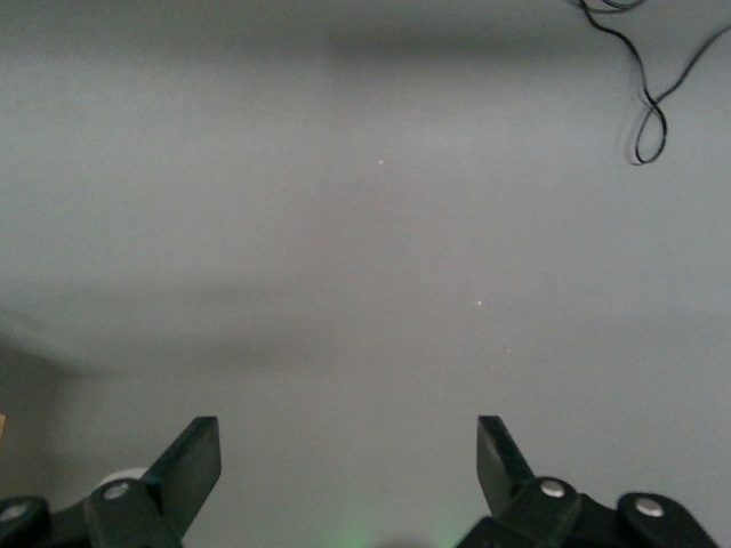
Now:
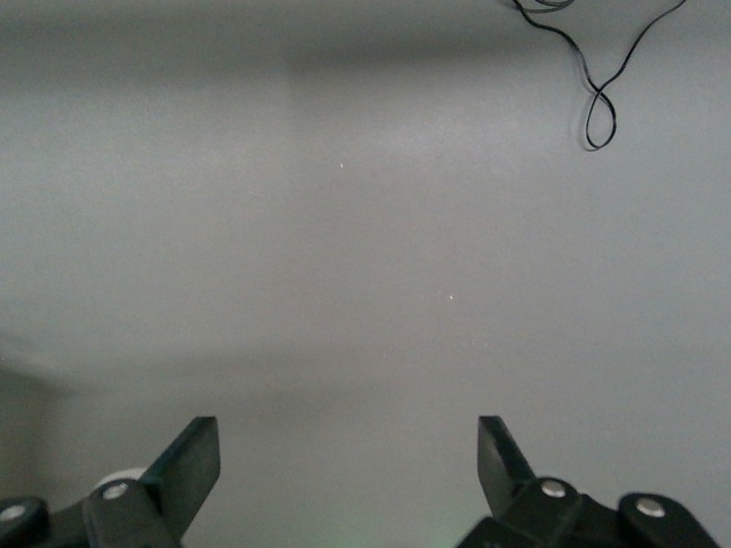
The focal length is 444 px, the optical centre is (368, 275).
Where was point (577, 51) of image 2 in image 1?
[637, 60]
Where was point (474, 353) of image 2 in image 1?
[495, 358]
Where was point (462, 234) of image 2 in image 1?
[496, 241]
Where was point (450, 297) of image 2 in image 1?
[478, 303]
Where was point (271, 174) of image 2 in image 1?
[305, 165]
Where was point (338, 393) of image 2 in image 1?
[357, 389]
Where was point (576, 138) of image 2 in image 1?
[623, 151]
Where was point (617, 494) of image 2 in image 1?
[616, 494]
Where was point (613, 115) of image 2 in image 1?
[664, 130]
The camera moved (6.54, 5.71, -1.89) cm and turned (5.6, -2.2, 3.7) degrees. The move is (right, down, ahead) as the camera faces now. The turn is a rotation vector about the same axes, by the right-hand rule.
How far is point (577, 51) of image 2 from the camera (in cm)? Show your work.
Same point in image 1: (637, 60)
Lens distortion: small
With the camera's turn undone = (637, 60) rotated by (-5.6, 2.2, -3.7) degrees = (636, 90)
Disparity in x = 636 - 577 = 59 px
Pixels from centre = 636 - 368 = 268 px
Depth = (focal length × move right - pixels from centre × move ahead) / disparity = (444 × 6.54 - 268 × (-1.89)) / 59 = (2903.76 - (-506.52)) / 59 = 3410.28 / 59 = 57.8 cm
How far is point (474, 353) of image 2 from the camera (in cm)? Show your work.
Same point in image 1: (495, 358)
Lens distortion: small
With the camera's turn undone = (495, 358) rotated by (-5.6, 2.2, -3.7) degrees = (524, 396)
Disparity in x = 524 - 474 = 50 px
Pixels from centre = 524 - 368 = 156 px
Depth = (focal length × move right - pixels from centre × move ahead) / disparity = (444 × 6.54 - 156 × (-1.89)) / 50 = (2903.76 - (-294.84)) / 50 = 3198.6 / 50 = 64.0 cm
